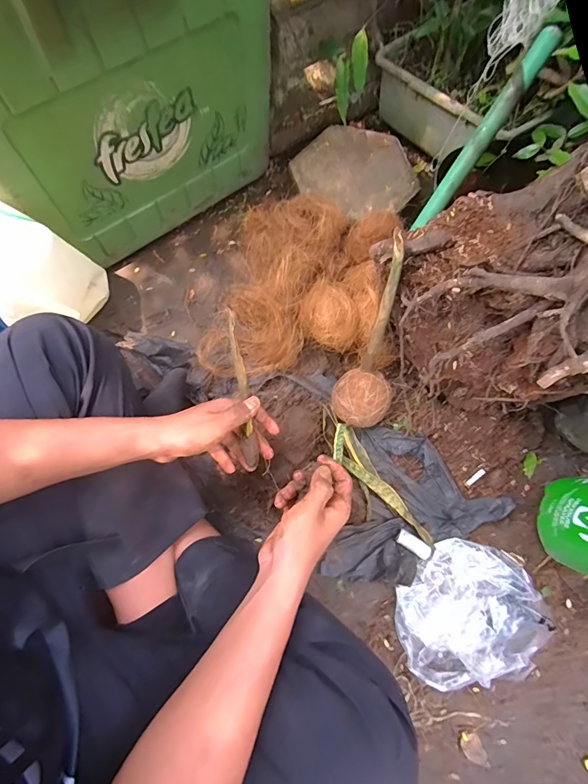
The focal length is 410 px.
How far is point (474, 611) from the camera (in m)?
0.542
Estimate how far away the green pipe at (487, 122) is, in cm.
55.1
